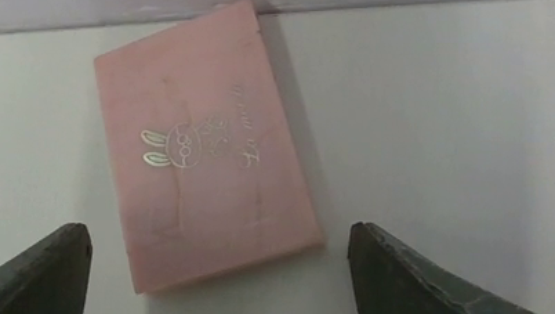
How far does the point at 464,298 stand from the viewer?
3.81 inches

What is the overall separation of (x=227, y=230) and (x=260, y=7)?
0.068 m

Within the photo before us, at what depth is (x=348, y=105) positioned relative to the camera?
168mm

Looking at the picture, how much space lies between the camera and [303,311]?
155 millimetres

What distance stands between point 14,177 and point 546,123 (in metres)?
0.155

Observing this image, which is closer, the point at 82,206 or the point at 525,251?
the point at 525,251

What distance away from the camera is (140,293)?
0.514ft

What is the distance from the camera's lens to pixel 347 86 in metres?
0.170

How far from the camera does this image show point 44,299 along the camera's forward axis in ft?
0.350

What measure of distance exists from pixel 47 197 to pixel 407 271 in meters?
0.120

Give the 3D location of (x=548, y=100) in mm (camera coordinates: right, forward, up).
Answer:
(68, 157, 14)

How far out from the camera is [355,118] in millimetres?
167

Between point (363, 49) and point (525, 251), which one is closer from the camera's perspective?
point (525, 251)

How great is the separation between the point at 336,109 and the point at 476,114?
3.6cm

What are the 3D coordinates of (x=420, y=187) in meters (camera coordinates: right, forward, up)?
(0.036, 0.158, -0.008)

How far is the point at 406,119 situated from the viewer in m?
0.163

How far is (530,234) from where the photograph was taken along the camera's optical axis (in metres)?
0.149

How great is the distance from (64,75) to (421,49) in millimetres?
113

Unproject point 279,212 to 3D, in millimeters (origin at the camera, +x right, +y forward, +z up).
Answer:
(0, 155, -14)

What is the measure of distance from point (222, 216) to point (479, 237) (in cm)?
6.5

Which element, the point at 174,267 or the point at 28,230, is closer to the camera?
the point at 174,267
